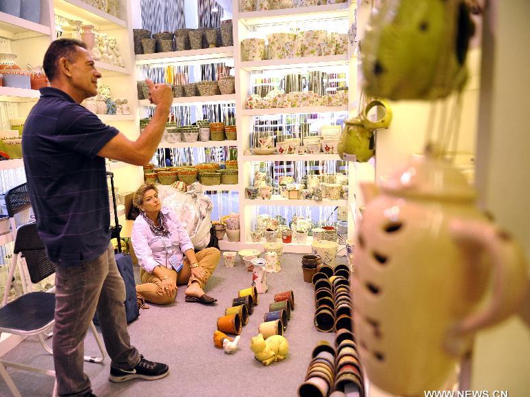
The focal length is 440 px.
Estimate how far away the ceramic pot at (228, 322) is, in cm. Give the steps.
Opposite edges: (216, 324), (241, 324)
Real size ≈ 16.0 cm
Size in pixels = 241 − 216 = 25 px
Depth = focal length × real size ÷ size in pixels = 440 × 16.0 ÷ 25 = 281.6 cm
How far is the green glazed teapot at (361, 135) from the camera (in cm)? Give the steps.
Opposite edges: (379, 100), (348, 161)
Real size ≈ 25.1 cm
Size in pixels = √((379 − 348)² + (161 − 100)²) = 68 px
Depth = focal length × real size ÷ size in pixels = 440 × 25.1 ÷ 68 = 162.4 cm
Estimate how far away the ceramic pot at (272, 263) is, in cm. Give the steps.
Opposite edges: (272, 251), (272, 272)
Real size ≈ 18.8 cm
Size in pixels = 272 − 251 = 21 px
Depth = focal length × real size ÷ size in pixels = 440 × 18.8 ÷ 21 = 393.9 cm
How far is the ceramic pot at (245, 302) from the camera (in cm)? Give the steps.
Opposite edges: (232, 305), (253, 305)
Real size ≈ 15.1 cm
Size in pixels = 253 − 232 = 21 px
Depth = focal length × real size ÷ size in pixels = 440 × 15.1 ÷ 21 = 316.4 cm
